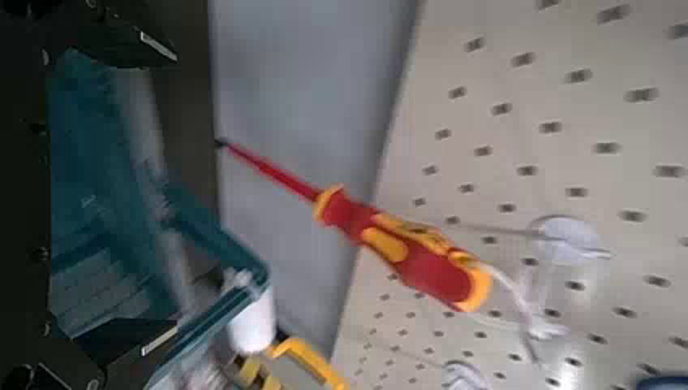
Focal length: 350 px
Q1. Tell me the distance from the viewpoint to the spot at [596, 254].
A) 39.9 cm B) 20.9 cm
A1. B

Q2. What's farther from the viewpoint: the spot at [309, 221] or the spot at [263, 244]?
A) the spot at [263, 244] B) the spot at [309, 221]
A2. A

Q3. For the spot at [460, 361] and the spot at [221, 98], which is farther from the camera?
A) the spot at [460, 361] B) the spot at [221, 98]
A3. B

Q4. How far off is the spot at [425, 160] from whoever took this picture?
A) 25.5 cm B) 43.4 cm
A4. A

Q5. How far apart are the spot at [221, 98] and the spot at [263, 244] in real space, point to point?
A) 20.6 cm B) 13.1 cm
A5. A

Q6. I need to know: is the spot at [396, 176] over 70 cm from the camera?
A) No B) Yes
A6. A

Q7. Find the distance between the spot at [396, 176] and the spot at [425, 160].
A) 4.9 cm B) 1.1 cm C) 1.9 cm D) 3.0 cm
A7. D

